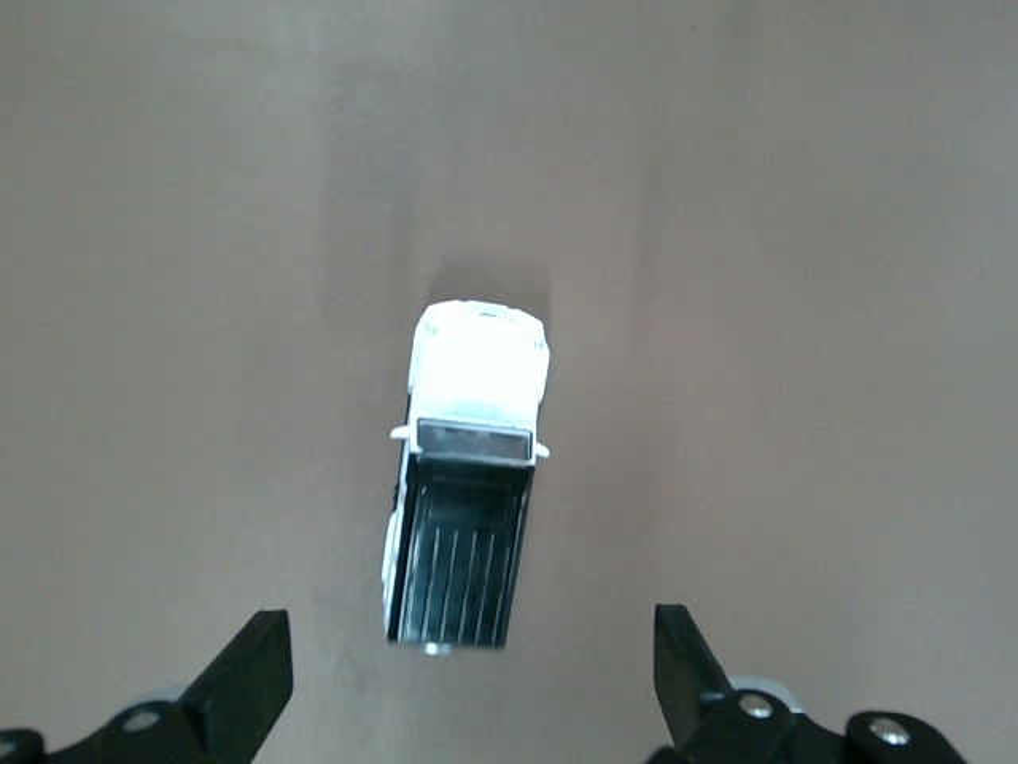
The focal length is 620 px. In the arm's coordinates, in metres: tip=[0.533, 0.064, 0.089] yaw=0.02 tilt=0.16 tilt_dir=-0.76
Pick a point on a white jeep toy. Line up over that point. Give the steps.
White jeep toy: pixel (465, 479)
Spot straight below the gripper: (467, 538)
Error right in the picture ≈ 0.000 m
Error up in the picture ≈ 0.022 m
Picture right, in the arm's axes = (cos(yaw), sin(yaw)) = (cos(0.02), sin(0.02)) = (1.000, 0.020)
Picture up, in the arm's axes = (-sin(yaw), cos(yaw)) = (-0.020, 1.000)
Move = error right × picture right + error up × picture up = 0.000 × (1.000, 0.020) + 0.022 × (-0.020, 1.000) = (0.000, 0.022) m
Target = tip + move = (0.533, 0.064) + (0.000, 0.022) = (0.533, 0.086) m
Length of the move = √(0.000² + 0.022²) = 0.022 m
Lined up before moving (within 0.02 m)? 0.022 ≥ 0.02, so no
